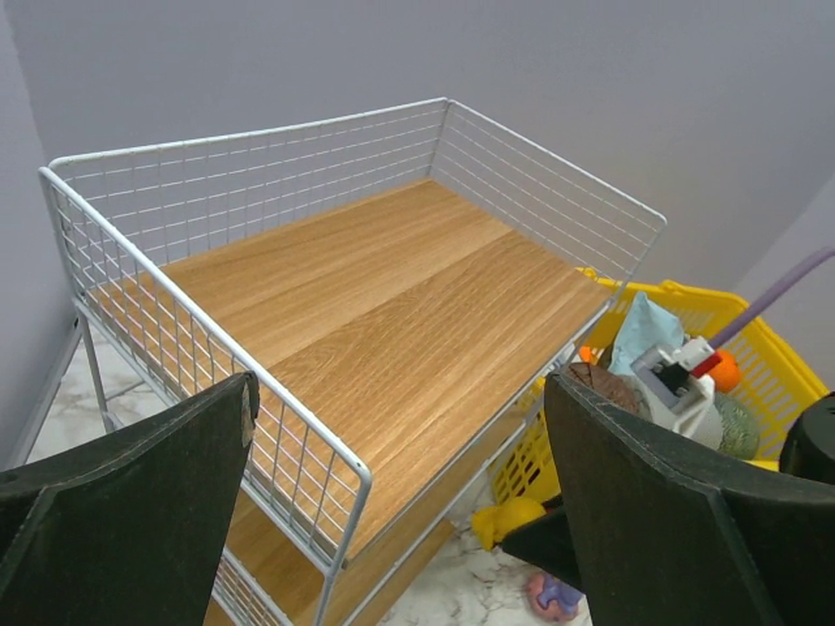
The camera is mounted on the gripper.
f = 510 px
- the yellow duck-like toy located at [497, 521] ahead of fingertips along the gripper's pointing direction: 1.9 in.
- L/R of the yellow duck-like toy located at [497, 521] w.r.t. gripper: Right.
